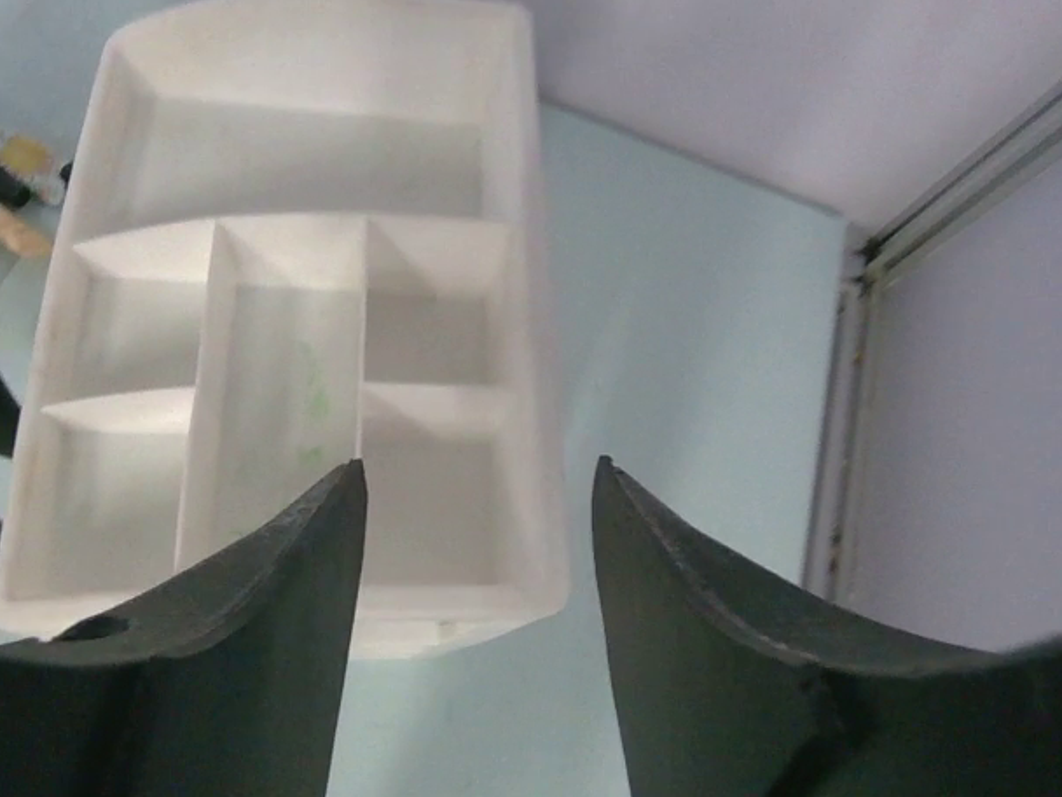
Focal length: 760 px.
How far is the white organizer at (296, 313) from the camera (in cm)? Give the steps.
Physical size ≈ 17.9 cm
Edges: (45, 302), (552, 334)
Size in the image = √((552 - 45)² + (334 - 302)²) = 508 px
Depth = focal length × physical size / size in the image = 760 × 17.9 / 508 = 26.8 cm
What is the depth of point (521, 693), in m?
0.46
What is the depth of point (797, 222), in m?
0.63
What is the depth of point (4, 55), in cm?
55.0
